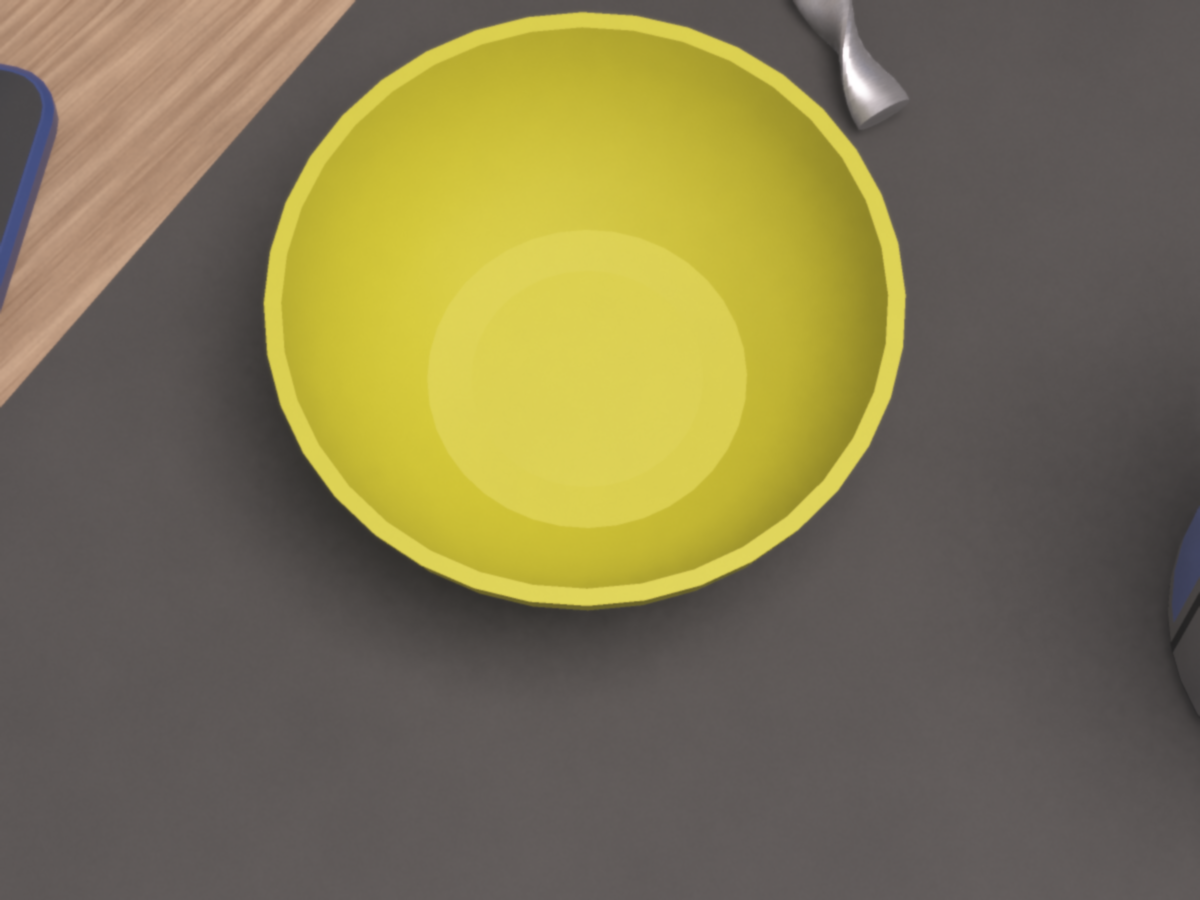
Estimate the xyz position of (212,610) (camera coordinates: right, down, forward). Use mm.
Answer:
(-71, 29, 585)

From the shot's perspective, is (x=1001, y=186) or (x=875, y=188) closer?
(x=875, y=188)

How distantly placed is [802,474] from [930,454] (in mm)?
36

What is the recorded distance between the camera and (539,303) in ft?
1.972

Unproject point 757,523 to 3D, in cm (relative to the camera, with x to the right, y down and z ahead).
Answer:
(2.8, 1.3, 56.6)

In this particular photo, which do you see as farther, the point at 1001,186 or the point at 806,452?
the point at 1001,186

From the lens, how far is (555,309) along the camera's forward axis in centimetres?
60.1

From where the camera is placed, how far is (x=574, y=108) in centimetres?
59.4

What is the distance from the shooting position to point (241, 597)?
0.586m

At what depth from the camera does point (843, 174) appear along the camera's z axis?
0.571 m

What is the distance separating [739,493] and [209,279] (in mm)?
111

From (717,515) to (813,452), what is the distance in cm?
2.2

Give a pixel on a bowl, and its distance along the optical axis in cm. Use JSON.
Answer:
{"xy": [584, 310], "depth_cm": 60.1}

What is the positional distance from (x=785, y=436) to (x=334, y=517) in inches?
3.34

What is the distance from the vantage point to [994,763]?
22.61 inches

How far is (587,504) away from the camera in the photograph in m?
0.587

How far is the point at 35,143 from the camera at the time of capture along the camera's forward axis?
1.998ft
